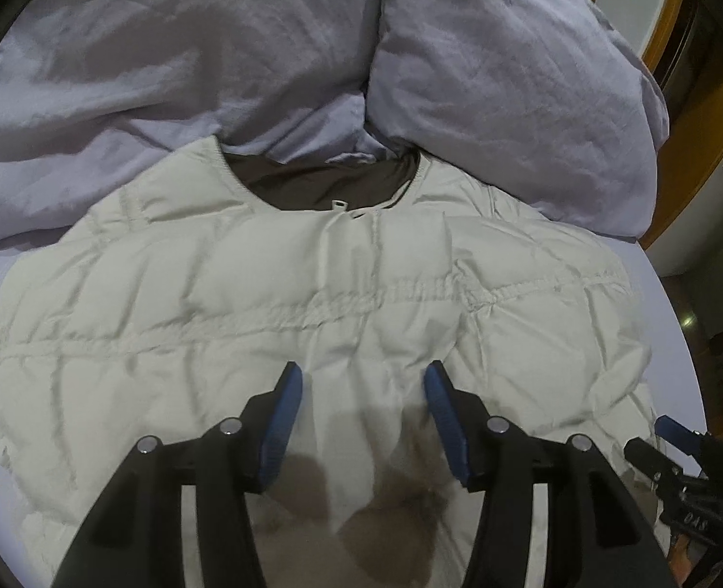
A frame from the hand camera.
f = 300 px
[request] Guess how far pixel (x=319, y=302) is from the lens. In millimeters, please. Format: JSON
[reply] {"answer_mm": 145}
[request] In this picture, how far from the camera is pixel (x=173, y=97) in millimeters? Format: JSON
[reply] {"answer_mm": 175}
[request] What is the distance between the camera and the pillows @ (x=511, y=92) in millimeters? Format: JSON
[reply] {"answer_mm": 209}
